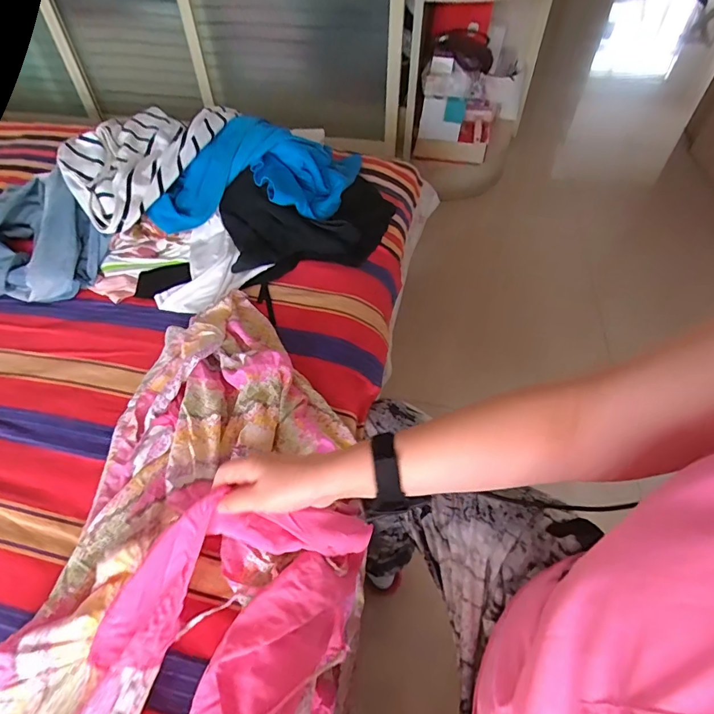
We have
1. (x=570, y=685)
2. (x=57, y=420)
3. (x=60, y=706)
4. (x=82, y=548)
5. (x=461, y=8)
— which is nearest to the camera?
(x=570, y=685)

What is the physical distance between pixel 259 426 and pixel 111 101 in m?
2.025

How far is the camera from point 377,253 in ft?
2.927

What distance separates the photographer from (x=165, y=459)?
56.0 cm

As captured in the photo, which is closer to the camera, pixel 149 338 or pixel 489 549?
pixel 489 549

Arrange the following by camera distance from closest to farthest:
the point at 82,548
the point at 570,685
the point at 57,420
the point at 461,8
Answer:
1. the point at 570,685
2. the point at 82,548
3. the point at 57,420
4. the point at 461,8

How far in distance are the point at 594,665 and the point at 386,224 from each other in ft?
2.772

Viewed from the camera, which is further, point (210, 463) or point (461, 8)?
point (461, 8)

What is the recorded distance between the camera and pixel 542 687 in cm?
26.9

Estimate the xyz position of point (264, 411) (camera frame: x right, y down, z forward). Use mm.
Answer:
(-121, 71, 587)

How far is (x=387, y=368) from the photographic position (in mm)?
787

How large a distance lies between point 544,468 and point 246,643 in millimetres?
323

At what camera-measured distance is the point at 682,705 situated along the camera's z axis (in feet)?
0.587

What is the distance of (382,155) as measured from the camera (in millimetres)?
1775

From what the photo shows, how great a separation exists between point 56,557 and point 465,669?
45.7cm

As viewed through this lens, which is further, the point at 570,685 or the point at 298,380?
the point at 298,380

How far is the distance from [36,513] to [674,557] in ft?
2.085

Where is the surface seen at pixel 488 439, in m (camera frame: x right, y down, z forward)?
(0.114, 0.071, 0.388)

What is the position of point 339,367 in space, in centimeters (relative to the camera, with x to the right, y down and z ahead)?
(-2.7, 1.6, 68.4)

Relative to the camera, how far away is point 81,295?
0.769 m

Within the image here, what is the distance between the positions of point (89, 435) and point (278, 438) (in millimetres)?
258

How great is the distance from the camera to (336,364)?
68.2 centimetres

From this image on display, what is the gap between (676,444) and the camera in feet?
0.941
